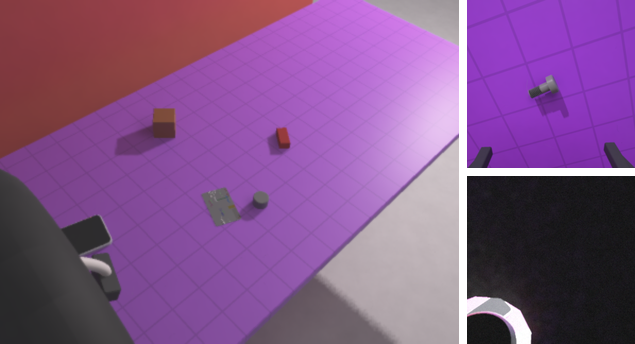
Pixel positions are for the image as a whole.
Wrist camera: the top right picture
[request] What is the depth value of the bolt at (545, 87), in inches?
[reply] Estimated at 7 inches.
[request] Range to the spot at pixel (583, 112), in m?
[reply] About 0.20 meters from the camera.
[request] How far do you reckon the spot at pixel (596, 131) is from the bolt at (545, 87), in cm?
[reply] Around 11 centimeters, point to point.
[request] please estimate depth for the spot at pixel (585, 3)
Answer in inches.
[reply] I'd say 6 inches.
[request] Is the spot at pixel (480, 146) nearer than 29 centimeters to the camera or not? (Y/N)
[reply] Y
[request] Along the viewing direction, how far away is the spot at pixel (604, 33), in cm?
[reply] Somewhere near 17 centimeters.
